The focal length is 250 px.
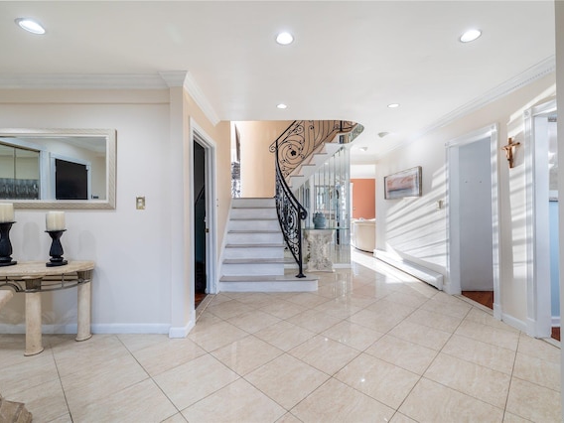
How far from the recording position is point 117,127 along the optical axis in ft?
8.50

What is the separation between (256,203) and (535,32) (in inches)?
175

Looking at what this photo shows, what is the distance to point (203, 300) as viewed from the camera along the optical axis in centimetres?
352

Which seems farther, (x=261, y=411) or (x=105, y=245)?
(x=105, y=245)

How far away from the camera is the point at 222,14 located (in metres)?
1.70

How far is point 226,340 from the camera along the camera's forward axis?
2.45m

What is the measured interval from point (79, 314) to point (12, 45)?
2.37 m

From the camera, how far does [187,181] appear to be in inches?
104

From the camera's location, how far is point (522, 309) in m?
2.56

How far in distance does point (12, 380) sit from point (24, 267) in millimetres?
910

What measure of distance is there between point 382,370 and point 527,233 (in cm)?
204

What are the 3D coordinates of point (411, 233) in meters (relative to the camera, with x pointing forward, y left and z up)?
(4.75, -2.45, -0.42)

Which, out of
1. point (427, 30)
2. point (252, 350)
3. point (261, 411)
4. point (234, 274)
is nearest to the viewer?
point (261, 411)

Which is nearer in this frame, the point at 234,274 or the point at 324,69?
the point at 324,69

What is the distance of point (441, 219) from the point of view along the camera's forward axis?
12.7 feet

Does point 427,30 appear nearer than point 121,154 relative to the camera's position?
Yes

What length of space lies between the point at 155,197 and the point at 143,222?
0.96 ft

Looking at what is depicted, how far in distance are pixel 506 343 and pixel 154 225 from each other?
358cm

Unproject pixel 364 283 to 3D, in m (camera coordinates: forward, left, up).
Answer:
(4.21, -1.39, -1.21)

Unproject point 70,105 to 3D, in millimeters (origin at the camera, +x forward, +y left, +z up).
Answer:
(2578, 2144, 1074)

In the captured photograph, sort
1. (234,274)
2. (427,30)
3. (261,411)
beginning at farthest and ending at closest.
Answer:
(234,274)
(427,30)
(261,411)

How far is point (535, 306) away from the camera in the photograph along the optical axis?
242 cm

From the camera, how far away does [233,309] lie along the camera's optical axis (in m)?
3.19
